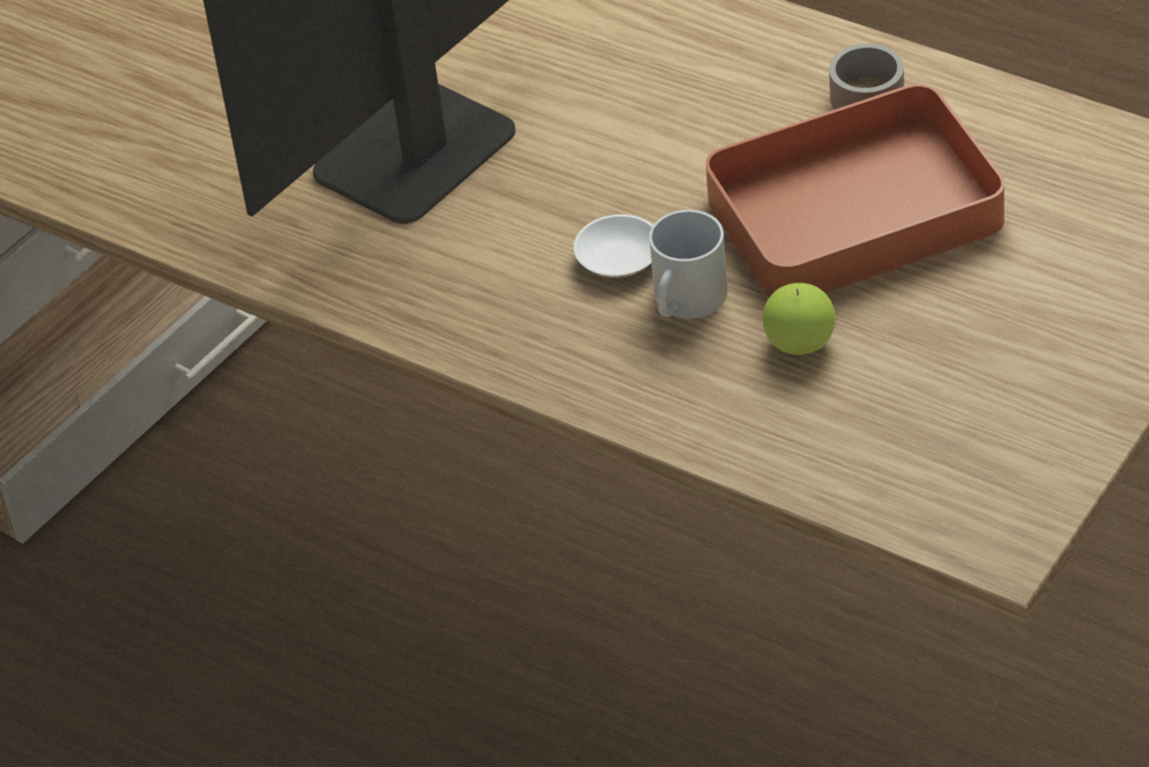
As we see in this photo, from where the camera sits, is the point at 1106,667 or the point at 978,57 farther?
the point at 978,57

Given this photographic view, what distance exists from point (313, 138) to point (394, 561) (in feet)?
3.44

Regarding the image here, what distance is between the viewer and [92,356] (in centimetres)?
526.4

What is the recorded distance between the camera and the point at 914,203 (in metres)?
4.09

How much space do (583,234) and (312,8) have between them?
0.42 m

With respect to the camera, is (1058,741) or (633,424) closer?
(633,424)

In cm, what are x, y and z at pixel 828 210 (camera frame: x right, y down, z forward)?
(30.3, -20.6, 409.2)

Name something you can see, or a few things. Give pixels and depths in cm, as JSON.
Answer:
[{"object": "bowl", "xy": [614, 245], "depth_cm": 407.9}]

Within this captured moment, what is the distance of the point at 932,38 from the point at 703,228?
69.02 inches

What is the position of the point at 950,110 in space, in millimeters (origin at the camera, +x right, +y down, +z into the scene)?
(451, -327, 4113)

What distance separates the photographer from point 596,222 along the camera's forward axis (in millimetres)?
4082

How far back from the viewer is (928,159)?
4.14 meters

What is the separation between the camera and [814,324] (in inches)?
152.77

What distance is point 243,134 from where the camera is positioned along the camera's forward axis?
3929 millimetres

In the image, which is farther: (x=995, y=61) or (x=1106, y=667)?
(x=995, y=61)

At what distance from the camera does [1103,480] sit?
12.332ft

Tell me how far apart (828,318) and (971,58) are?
71.06 inches

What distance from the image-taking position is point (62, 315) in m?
5.26
